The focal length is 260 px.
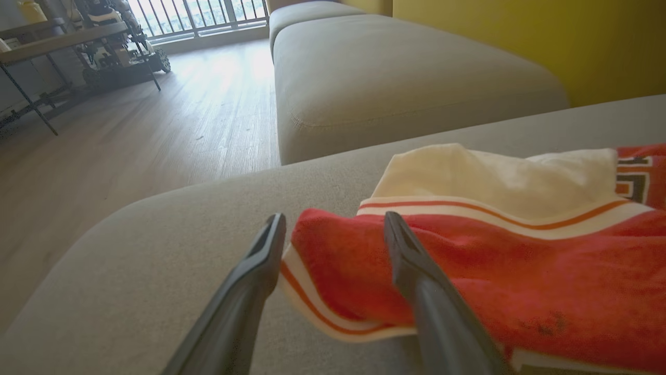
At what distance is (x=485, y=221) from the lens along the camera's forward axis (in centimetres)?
12.1

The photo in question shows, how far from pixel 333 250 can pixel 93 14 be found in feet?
9.183

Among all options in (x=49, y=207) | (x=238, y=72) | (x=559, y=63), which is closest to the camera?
(x=559, y=63)

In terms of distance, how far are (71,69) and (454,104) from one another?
9.613 ft

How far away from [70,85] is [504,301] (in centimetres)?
301.1

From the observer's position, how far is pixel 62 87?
6.188ft

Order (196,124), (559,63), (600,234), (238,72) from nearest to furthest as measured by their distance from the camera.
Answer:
(600,234)
(559,63)
(196,124)
(238,72)

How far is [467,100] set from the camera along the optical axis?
42.1cm

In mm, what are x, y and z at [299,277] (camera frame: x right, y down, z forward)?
(-13, 31, 98)

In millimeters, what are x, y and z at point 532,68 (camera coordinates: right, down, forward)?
(388, -254, 478)

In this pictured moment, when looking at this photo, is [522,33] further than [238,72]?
No

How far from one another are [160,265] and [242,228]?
6.1 cm

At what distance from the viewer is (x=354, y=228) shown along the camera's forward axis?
0.103 metres

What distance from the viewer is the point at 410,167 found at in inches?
6.15

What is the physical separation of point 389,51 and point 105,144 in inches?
56.65

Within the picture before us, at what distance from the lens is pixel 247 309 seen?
0.067 meters

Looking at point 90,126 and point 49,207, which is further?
point 90,126

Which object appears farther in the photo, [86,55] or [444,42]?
[86,55]

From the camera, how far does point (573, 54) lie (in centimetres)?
47.3

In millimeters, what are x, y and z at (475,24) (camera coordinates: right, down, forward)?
(410, -501, 708)

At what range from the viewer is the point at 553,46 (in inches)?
19.97

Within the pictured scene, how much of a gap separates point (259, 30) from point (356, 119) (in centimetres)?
323.3

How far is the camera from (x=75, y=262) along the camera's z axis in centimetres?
20.1
